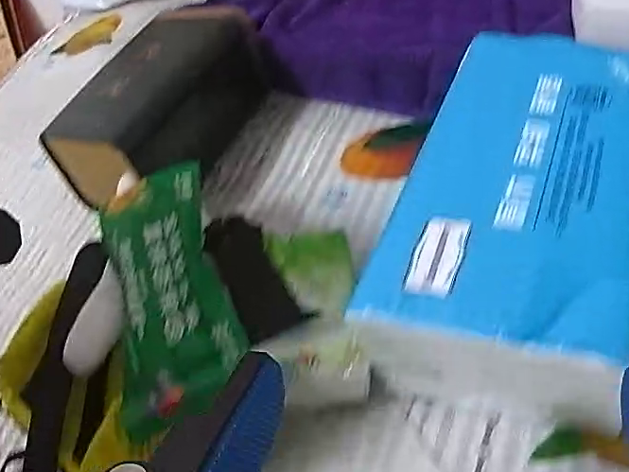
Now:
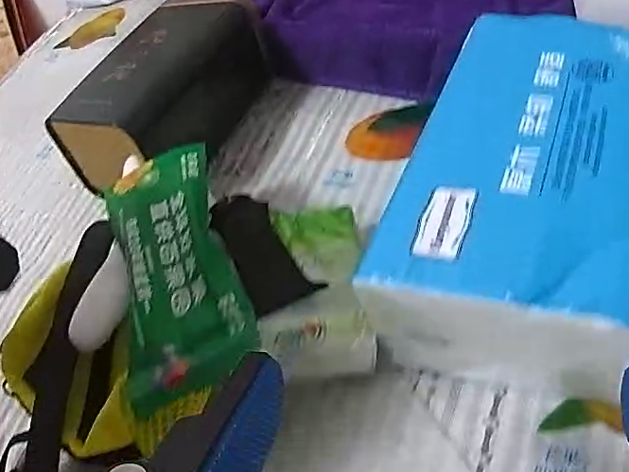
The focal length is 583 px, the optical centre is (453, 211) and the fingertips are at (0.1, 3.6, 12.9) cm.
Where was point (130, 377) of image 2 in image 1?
[124, 402]
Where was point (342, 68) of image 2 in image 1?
[339, 82]
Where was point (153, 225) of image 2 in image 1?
[147, 248]
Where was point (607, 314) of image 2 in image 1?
[600, 352]
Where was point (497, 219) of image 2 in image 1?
[491, 253]
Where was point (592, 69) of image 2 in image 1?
[590, 94]
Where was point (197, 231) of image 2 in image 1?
[190, 254]
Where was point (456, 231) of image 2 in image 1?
[449, 265]
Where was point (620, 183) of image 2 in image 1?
[616, 214]
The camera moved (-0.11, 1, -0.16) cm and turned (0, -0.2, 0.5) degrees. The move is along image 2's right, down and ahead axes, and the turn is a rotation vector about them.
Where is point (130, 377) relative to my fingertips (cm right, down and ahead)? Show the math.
Same point in image 1: (124, 402)
Lens distortion: too large to triangulate
Depth by eye ≈ 17.5 cm
Right of the camera ≈ -11.3 cm
Down from the camera ≈ 5.8 cm
Offset = (right, down, depth) − fingertips = (-11.3, 5.8, 17.5) − (0.1, 3.6, 12.9) = (-11.4, 2.2, 4.6) cm
Between the fingers? no
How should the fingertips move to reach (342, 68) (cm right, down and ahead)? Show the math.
Same point in image 1: (339, 82)
Lens distortion: too large to triangulate
Depth by eye ≈ 32.4 cm
Right of the camera ≈ -6.4 cm
Down from the camera ≈ -8.2 cm
Offset = (right, down, depth) − fingertips = (-6.4, -8.2, 32.4) − (0.1, 3.6, 12.9) = (-6.5, -11.8, 19.5) cm
Between the fingers? no
